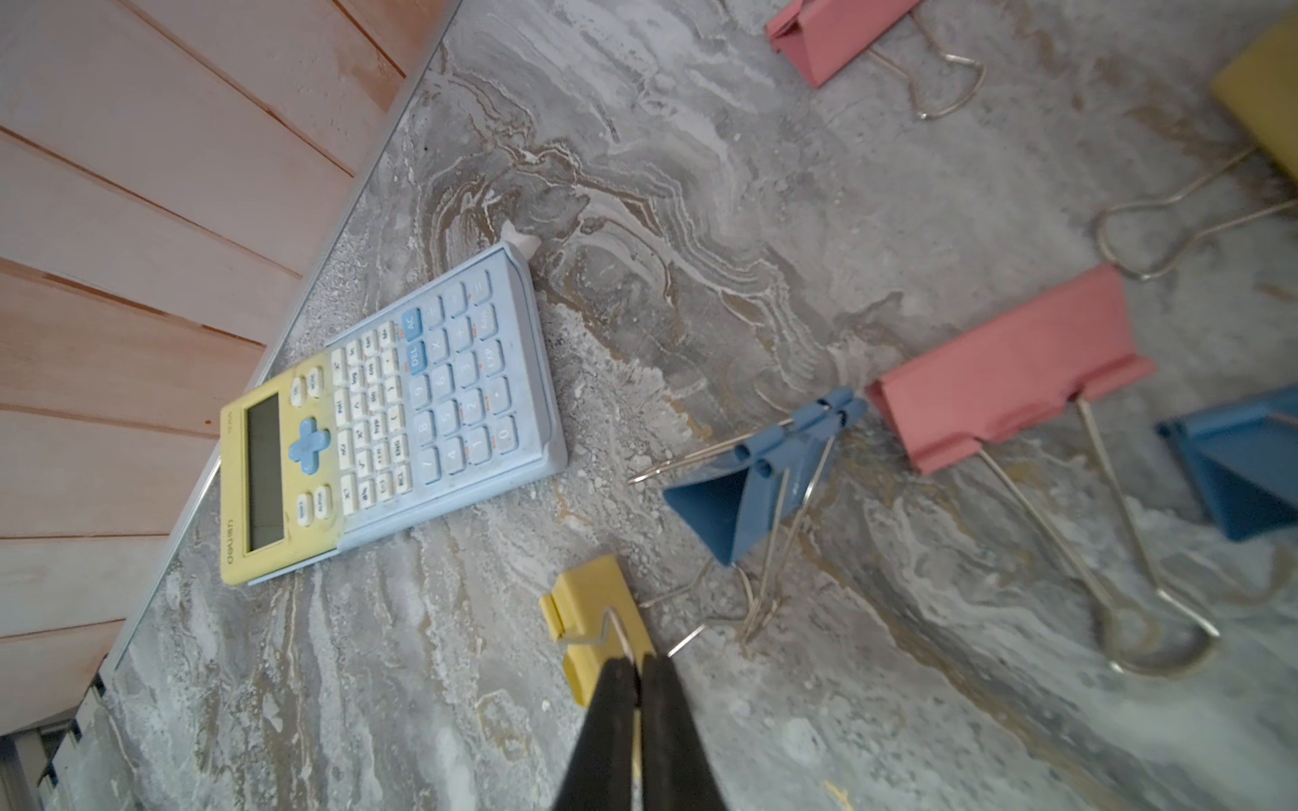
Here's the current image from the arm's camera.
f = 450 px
If the length of the calculator is found by multiplying the length of the pink clip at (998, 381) by some factor, would a factor smaller than 1 be wrong? -> Yes.
If we keep only the pixel columns to the right of the pink clip's center, is the calculator's center kept? -> No.
To switch this shot from landscape to portrait, suppose you rotate it a quarter turn to the right, clockwise. Would the calculator then sit above or below the pink clip? -> Above.
Suppose scene points in front of the lens get negative z values. Which object's z is the maximum of the two, the calculator or the pink clip? -> The pink clip.
Someone says the calculator is nearer to the camera than the pink clip. Are they right? -> No.
